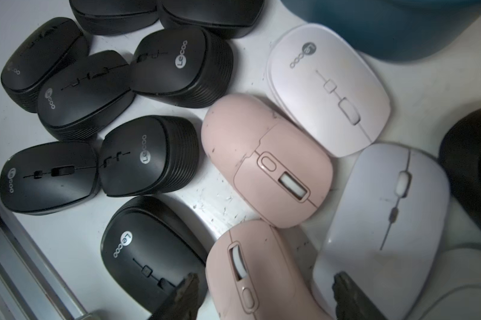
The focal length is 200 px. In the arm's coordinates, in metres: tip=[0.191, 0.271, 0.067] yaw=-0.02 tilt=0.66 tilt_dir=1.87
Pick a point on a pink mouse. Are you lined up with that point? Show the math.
Pink mouse: pixel (255, 286)
Spot straight below the gripper: (277, 267)
Error right in the picture ≈ -0.012 m
Error up in the picture ≈ -0.009 m
Picture right, in the arm's axes = (cos(yaw), sin(yaw)) = (cos(-0.02), sin(-0.02)) = (1.000, -0.020)
Picture up, in the arm's axes = (-sin(yaw), cos(yaw)) = (0.020, 1.000)
Move = error right * picture right + error up * picture up = -0.012 * (1.000, -0.020) + (-0.009) * (0.020, 1.000) = (-0.012, -0.009) m
New position = tip + move = (0.191, 0.271) + (-0.012, -0.009) = (0.179, 0.262) m
Distance to move = sqrt((-0.012)^2 + (-0.009)^2) = 0.015 m
Lined up (within 0.02 m)? 0.015 < 0.02, so yes
